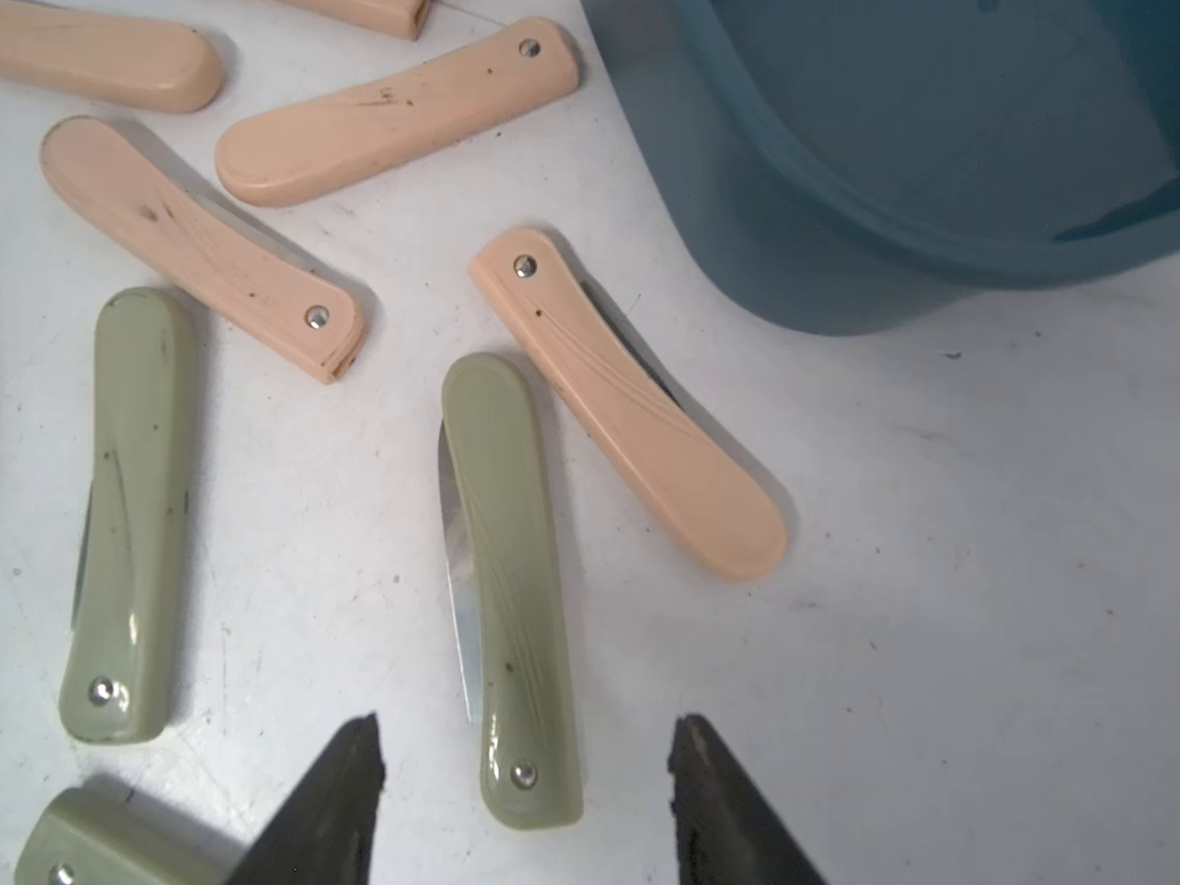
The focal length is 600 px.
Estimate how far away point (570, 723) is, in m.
0.13
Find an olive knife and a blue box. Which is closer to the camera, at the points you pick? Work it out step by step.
Olive knife: at (511, 575), depth ≈ 13.8 cm
Blue box: at (991, 103), depth ≈ 16.6 cm
Compare the depths: 13.8 < 16.6
Closer to the camera: olive knife
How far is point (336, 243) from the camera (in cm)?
16.1
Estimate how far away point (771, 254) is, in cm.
12.0
